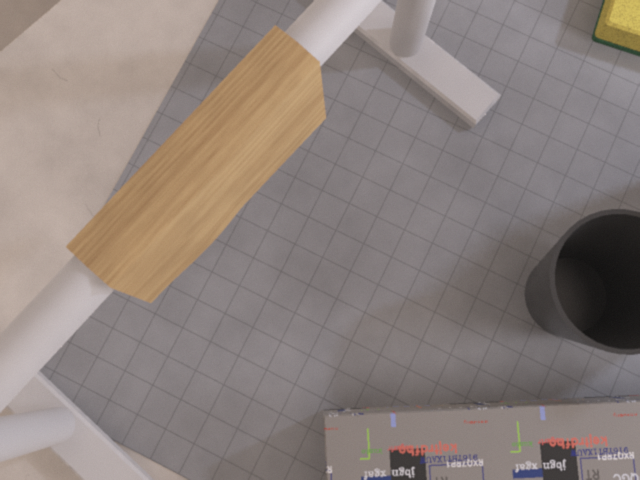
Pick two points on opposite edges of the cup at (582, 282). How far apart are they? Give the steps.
Actual size ≈ 7.3 cm
Edge pixels: (582, 218), (582, 343)
Size in the image = 343 − 218 = 125 px
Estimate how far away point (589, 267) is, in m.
0.498
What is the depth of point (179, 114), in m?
0.523
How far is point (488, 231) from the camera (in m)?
0.507
